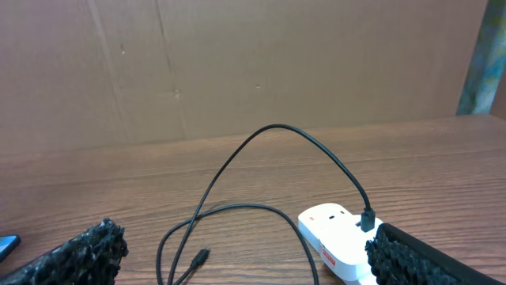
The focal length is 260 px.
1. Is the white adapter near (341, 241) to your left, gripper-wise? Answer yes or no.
no
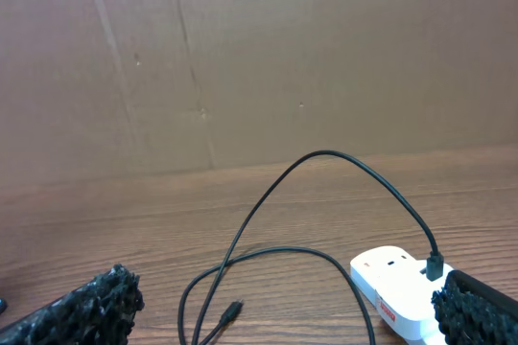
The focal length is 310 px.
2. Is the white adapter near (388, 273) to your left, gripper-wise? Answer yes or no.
no
